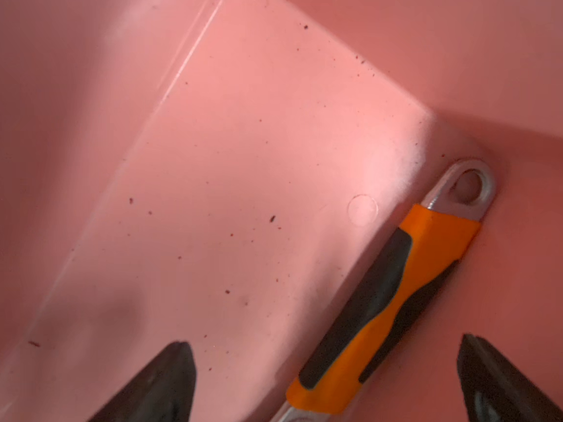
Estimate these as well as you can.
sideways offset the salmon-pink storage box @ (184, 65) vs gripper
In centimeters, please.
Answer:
Just about 5.4 centimeters to the left.
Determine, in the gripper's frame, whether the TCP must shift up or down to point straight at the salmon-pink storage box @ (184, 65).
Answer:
The gripper should go up.
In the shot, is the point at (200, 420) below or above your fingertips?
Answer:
The point at (200, 420) appears below the fingertips in the shot.
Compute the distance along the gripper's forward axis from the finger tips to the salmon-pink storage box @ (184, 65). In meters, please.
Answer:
Around 0.064 meters forward.
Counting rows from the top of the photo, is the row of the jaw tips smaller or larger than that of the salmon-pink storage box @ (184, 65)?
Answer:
The row number is larger for the jaw tips.
